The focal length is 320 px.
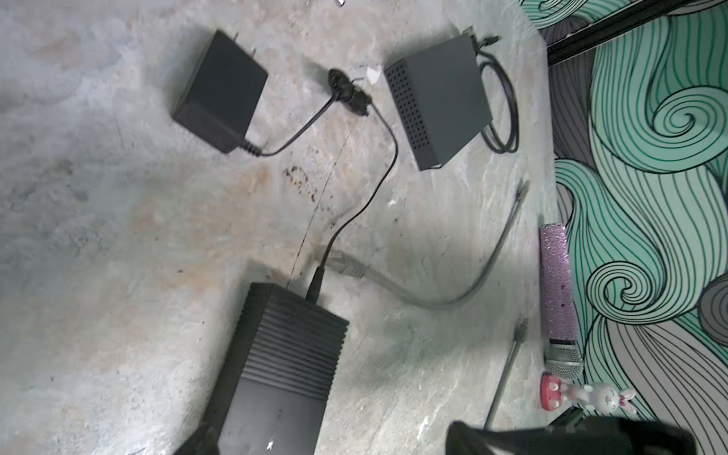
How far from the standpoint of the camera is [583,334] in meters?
0.706

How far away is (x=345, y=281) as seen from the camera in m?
0.254

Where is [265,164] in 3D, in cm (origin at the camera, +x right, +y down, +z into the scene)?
(-6.8, -3.9, 21.5)

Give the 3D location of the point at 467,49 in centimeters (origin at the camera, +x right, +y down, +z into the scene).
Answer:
(11.9, -19.5, 40.9)

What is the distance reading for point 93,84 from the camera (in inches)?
5.90

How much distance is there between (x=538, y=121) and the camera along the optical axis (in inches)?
26.53

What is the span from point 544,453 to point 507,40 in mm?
603

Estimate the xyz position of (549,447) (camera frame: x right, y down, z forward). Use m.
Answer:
(0.093, 0.105, 0.164)

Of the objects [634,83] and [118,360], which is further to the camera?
[634,83]

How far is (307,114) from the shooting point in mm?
249

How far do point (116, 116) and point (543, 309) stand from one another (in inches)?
24.85

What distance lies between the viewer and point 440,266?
359mm

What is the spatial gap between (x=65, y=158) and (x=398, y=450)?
1.004 ft

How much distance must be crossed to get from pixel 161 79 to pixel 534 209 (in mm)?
592

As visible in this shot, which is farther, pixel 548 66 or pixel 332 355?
pixel 548 66

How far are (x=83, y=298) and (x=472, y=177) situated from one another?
16.50 inches

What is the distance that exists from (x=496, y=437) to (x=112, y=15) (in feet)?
0.955

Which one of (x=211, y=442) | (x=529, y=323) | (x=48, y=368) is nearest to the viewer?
(x=211, y=442)

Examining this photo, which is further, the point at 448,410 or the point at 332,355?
the point at 448,410

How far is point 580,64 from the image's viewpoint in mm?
786

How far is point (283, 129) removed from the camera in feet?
0.755

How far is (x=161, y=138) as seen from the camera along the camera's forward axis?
0.555 ft

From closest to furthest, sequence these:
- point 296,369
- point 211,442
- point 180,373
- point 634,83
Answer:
point 211,442, point 180,373, point 296,369, point 634,83
